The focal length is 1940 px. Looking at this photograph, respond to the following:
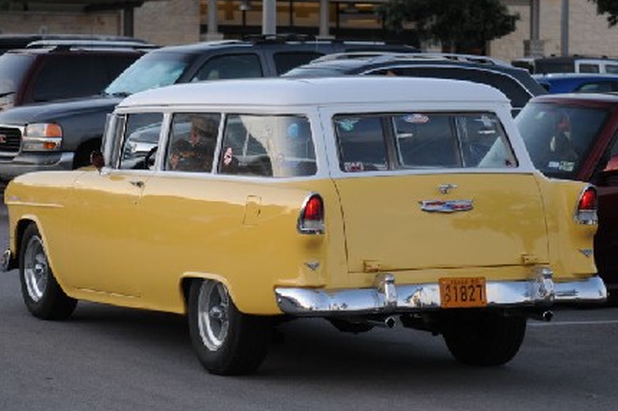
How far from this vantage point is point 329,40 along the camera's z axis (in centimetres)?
2366

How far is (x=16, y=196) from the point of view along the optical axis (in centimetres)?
1346

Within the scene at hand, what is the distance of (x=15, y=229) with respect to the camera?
44.7ft

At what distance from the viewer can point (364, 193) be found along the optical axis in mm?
10448

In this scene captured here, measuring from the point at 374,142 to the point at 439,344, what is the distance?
2164mm

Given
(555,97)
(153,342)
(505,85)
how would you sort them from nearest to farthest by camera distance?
(153,342)
(555,97)
(505,85)

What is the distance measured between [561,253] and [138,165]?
2.81 m

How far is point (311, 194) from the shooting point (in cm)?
1028

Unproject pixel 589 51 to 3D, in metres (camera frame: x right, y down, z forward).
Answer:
(10.11, -5.56, 70.11)

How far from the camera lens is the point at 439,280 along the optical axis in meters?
10.5

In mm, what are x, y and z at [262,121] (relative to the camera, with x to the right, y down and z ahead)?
(-265, -477, 11003)

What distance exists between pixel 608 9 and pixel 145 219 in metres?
48.4

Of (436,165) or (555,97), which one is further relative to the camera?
(555,97)

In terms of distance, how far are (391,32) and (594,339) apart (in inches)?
2077

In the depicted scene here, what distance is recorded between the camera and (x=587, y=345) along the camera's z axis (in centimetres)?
1260

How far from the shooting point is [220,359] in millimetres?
10795

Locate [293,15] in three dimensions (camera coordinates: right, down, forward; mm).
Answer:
(-502, -6326, 64518)

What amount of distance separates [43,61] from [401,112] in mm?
12979

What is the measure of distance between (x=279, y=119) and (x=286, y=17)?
177 feet

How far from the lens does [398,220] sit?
34.3 feet

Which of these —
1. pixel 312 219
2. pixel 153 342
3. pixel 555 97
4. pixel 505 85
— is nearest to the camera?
pixel 312 219

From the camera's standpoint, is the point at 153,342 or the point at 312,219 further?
the point at 153,342

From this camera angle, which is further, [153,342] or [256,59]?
[256,59]
